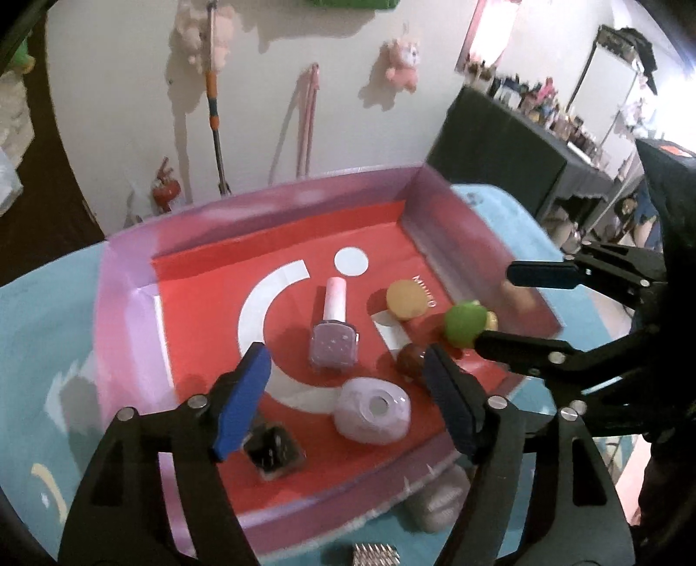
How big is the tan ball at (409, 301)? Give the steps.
Physical size ≈ 3.7 cm
Opposite edges: (395, 281), (419, 316)
Apparent size = √((419 - 395)² + (316 - 281)²) = 42 px
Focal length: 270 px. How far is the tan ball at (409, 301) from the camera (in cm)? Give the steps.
Distance = focal length · physical size / apparent size = 270 · 3.7 / 42 = 23.8 cm
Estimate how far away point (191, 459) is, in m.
0.048
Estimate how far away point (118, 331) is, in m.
0.130
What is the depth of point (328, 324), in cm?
19.4
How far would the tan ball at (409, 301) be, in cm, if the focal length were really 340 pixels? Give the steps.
Distance = focal length · physical size / apparent size = 340 · 3.7 / 42 = 30.0 cm
